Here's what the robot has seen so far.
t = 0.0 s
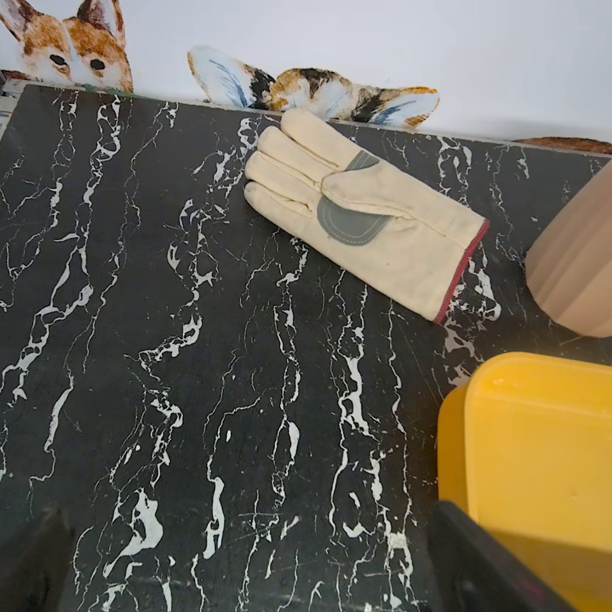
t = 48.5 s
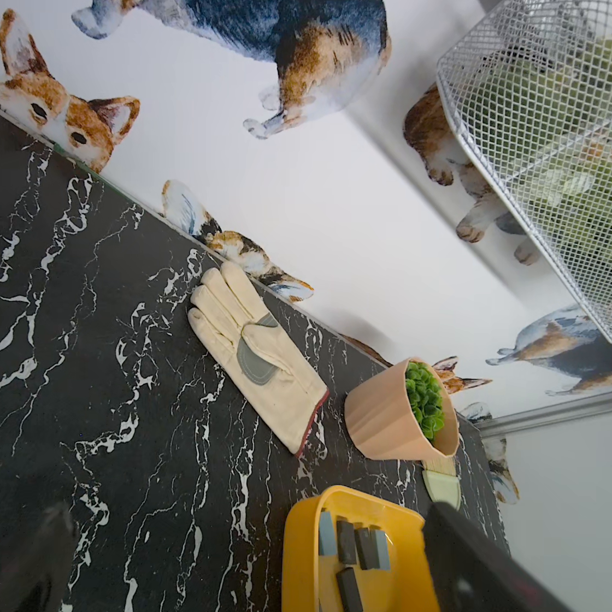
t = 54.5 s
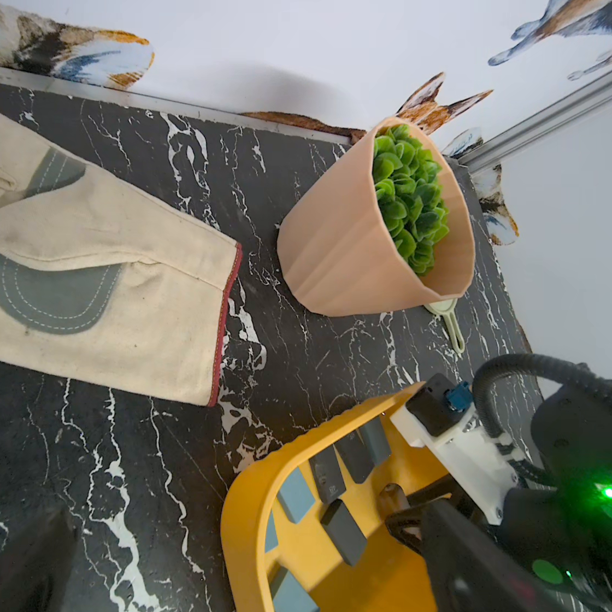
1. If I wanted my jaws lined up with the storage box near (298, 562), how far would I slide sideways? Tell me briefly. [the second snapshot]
4.8 centimetres to the right, more or less.
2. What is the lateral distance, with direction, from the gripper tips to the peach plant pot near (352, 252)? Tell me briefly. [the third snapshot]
About 7.0 centimetres to the right.
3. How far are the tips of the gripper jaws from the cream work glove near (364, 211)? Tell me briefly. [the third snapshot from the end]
About 33.6 centimetres.
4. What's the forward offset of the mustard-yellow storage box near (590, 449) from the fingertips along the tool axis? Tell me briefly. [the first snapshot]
About 16.2 centimetres.
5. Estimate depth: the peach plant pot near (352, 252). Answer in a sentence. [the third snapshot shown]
The camera is 25.5 centimetres from the peach plant pot near (352, 252).
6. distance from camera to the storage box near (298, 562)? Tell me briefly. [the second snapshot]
Approximately 38.2 centimetres.
